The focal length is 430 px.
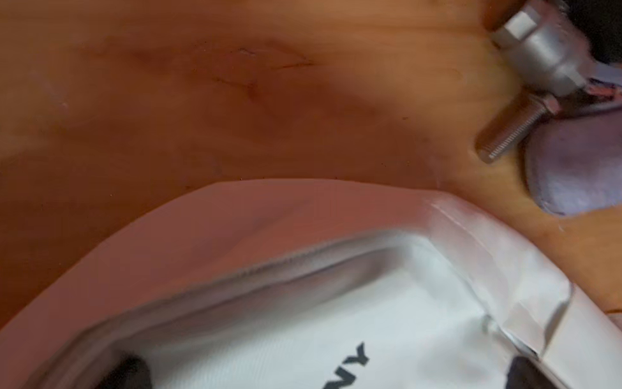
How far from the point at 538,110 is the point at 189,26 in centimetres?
23.7

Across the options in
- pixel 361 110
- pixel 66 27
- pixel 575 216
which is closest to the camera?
pixel 66 27

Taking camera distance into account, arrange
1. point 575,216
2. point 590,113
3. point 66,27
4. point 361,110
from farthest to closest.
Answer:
point 575,216, point 590,113, point 361,110, point 66,27

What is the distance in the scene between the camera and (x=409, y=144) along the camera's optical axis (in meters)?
0.277

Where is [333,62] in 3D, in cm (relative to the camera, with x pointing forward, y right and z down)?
(26.2, 1.5, -7.9)

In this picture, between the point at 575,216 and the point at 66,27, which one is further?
the point at 575,216

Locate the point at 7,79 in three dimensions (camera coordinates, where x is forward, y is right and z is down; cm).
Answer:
(21.0, -14.8, -5.4)

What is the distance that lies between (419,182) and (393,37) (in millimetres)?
92

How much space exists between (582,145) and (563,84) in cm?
4.0

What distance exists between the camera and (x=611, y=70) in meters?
0.304

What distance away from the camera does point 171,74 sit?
0.764 feet

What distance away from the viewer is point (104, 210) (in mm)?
223

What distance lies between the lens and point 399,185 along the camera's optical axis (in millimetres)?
275

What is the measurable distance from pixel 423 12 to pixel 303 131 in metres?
0.119

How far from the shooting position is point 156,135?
23.1cm

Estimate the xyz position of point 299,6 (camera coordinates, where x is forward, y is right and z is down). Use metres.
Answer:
(0.255, -0.006, -0.110)

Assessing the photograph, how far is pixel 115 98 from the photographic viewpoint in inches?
8.84

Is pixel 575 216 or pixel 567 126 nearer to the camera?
pixel 567 126

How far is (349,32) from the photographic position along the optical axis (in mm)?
265

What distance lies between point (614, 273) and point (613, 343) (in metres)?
0.077

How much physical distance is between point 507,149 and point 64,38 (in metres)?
0.275

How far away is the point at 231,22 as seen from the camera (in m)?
0.243
